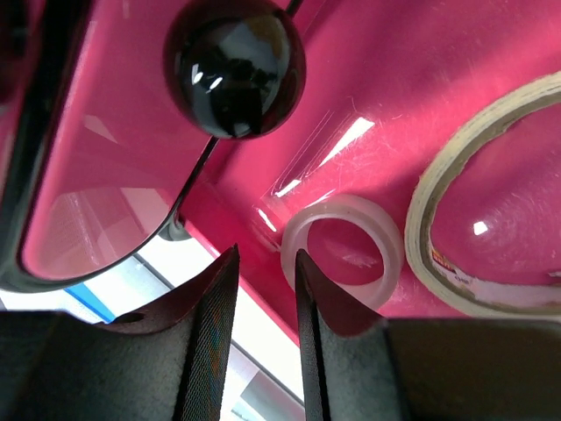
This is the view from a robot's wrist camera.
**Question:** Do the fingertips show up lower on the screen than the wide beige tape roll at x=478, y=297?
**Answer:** No.

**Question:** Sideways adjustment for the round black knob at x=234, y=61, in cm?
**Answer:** Left by 0.3 centimetres.

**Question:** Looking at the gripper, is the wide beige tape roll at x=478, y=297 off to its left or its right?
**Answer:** Right.

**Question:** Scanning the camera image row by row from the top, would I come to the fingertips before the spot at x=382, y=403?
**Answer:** Yes.

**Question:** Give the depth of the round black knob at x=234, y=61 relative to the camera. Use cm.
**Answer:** 6.8 centimetres.

